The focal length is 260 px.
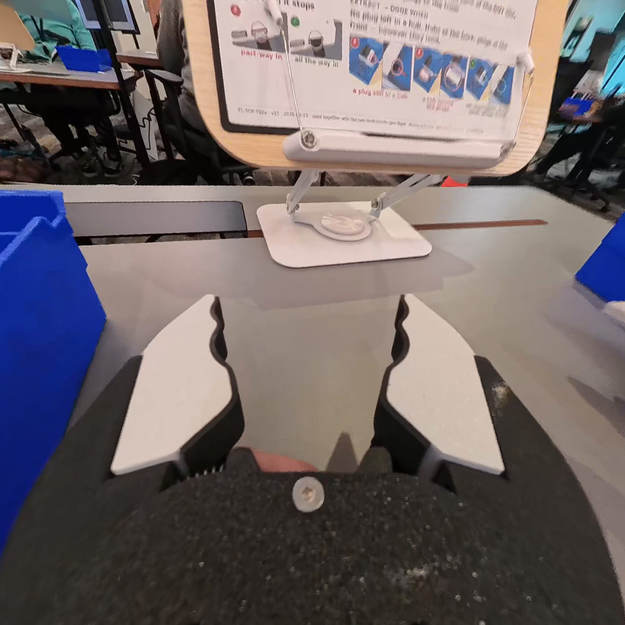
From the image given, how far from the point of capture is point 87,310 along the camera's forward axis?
19.3 cm

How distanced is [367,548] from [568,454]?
0.758 ft

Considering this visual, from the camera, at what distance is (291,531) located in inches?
1.74

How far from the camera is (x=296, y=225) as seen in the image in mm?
372

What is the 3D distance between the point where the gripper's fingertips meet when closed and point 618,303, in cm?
18.1

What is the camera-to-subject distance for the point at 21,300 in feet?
0.415

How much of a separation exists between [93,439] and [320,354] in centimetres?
17.2

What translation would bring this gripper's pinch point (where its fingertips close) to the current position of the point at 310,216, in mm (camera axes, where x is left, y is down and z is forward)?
(1, -133, 245)

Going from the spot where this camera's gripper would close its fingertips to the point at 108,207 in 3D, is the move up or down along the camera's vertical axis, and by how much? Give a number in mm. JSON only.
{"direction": "up", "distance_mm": 137}

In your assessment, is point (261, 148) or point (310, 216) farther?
point (310, 216)

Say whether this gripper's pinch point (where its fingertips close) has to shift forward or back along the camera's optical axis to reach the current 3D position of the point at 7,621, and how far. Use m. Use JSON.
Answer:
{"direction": "back", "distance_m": 0.105}

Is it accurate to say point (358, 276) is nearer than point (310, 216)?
Yes

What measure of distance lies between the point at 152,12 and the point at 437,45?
476.6 centimetres

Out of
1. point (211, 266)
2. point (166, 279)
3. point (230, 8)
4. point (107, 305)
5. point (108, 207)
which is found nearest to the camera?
point (230, 8)

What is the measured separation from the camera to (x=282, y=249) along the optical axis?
12.84 inches

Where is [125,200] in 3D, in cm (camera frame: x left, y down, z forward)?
(27.2, -16.3, 38.2)

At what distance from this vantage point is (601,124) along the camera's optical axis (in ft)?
8.024

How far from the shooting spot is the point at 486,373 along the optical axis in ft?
0.262

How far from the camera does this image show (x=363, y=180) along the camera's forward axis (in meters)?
2.699

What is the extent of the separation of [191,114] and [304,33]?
4.778 ft

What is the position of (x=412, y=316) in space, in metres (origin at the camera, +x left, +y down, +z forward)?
(-0.040, 0.002, 0.105)

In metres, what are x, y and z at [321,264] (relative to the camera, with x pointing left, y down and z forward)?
(-0.010, -0.057, 0.312)

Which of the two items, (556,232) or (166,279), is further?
(556,232)

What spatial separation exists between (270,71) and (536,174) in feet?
14.696

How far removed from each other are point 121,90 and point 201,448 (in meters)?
2.033

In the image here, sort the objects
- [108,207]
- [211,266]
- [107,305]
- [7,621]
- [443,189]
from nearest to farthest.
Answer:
[7,621] < [107,305] < [211,266] < [108,207] < [443,189]

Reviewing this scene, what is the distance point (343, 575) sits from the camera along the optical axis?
40 millimetres
